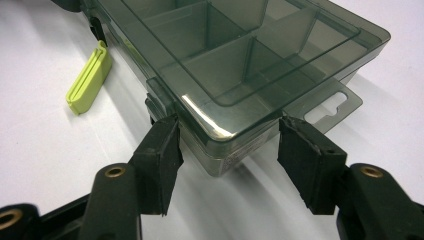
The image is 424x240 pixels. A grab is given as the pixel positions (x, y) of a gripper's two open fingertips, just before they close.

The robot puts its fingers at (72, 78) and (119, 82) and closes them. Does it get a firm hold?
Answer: Yes

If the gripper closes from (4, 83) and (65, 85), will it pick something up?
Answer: No

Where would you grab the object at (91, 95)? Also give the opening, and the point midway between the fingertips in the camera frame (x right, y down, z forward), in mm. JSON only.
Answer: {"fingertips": [[73, 77], [118, 81]], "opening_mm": 34, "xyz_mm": [-84, -29, 158]}

